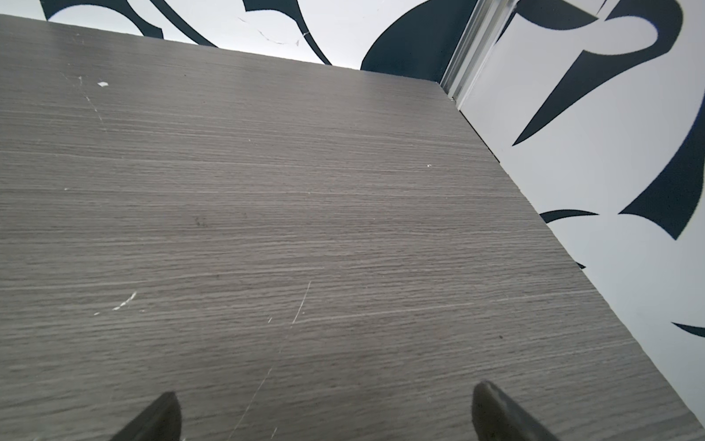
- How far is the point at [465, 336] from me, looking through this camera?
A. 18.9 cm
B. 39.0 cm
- A. 18.9 cm
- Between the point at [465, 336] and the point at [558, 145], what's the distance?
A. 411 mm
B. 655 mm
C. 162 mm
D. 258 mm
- D. 258 mm
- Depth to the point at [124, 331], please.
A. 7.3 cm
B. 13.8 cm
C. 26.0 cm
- B. 13.8 cm
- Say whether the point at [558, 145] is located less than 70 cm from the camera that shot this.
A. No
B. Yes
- B. Yes
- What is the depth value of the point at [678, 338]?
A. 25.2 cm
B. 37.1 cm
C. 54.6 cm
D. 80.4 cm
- A. 25.2 cm
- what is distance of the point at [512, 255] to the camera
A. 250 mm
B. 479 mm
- A. 250 mm
